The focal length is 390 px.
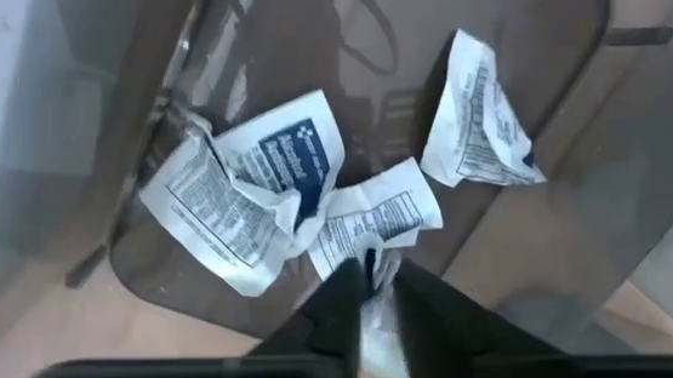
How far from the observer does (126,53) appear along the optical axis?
116mm

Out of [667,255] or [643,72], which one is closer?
[667,255]

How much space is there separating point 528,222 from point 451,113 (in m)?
0.064

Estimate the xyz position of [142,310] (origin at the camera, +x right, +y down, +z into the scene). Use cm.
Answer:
(-7.4, 4.7, 14.8)

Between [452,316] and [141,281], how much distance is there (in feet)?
0.392

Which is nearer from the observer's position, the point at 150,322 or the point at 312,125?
the point at 312,125

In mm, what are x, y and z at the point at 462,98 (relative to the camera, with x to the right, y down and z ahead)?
(39, -28, 123)

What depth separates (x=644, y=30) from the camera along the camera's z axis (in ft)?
0.437

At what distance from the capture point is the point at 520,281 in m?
0.166

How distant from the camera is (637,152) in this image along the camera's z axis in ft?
0.426

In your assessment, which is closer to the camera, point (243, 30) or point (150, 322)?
point (243, 30)

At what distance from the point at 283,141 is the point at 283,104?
0.012 metres

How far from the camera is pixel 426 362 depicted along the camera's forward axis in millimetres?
77

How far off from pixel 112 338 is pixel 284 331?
121 mm

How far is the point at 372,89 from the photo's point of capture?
129 mm

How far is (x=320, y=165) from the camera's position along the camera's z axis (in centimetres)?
12.8

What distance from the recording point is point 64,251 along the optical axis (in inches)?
4.86
